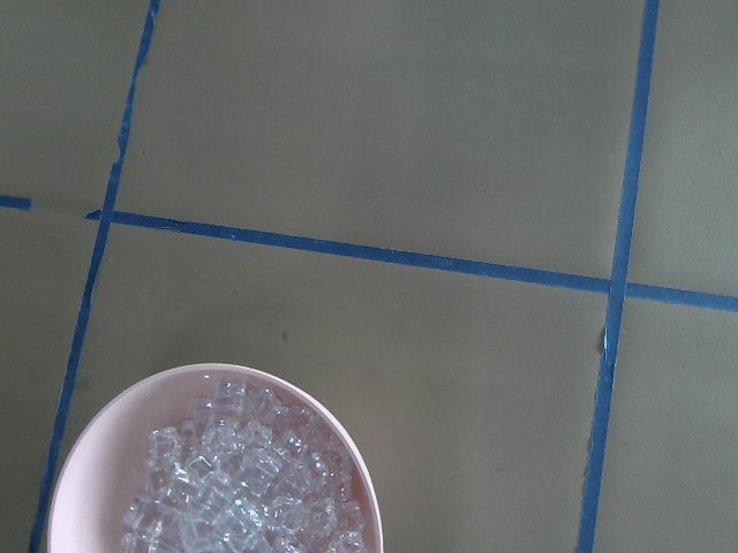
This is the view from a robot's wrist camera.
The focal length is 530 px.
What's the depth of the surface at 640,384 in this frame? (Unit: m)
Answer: 0.372
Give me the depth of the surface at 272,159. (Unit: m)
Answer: 0.430
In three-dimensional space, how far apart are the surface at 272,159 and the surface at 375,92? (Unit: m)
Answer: 0.098
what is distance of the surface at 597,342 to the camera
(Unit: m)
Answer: 0.379
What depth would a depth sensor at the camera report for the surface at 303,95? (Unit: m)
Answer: 0.433
